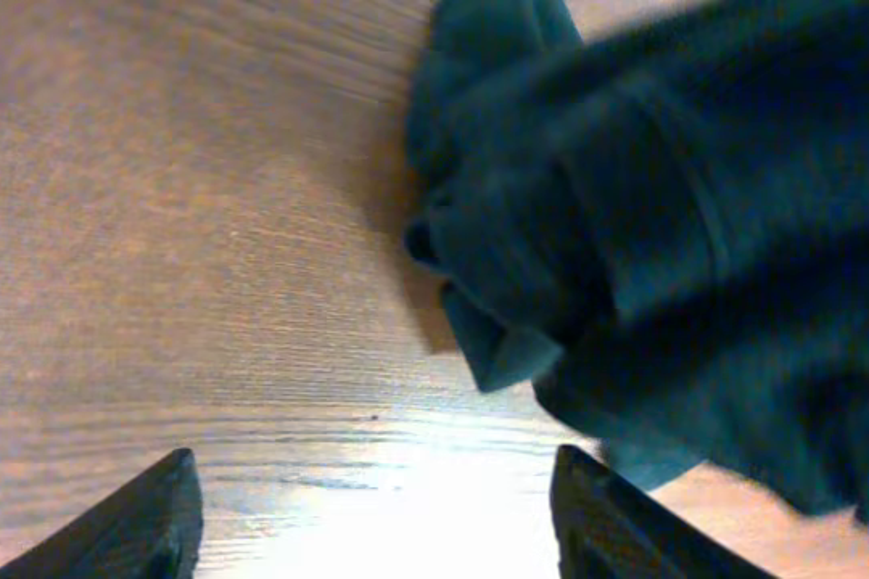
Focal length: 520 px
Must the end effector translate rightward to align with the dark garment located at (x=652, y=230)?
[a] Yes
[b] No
[a]

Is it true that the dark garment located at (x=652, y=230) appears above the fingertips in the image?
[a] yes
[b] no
[a]

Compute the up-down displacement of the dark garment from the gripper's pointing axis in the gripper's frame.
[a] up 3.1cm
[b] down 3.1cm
[a]

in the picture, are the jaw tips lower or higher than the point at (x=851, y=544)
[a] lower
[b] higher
[b]

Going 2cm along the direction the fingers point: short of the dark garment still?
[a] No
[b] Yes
[b]

